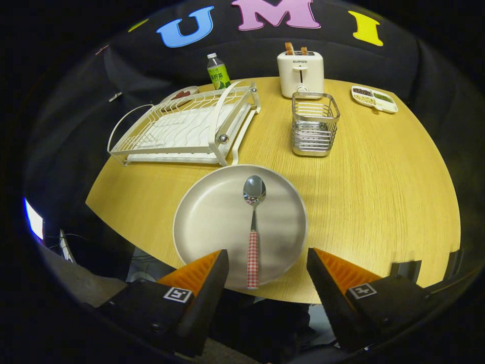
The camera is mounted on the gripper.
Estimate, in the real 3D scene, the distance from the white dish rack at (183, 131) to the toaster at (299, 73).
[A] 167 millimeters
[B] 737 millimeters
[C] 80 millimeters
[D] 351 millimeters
D
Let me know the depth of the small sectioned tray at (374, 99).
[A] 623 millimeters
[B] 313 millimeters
B
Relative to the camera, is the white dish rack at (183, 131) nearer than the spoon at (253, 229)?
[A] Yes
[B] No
B
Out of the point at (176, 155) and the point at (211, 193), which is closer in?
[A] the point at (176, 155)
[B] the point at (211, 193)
B
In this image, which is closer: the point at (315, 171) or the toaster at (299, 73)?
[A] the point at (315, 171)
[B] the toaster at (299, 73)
A
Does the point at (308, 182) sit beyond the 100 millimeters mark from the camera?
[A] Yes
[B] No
A
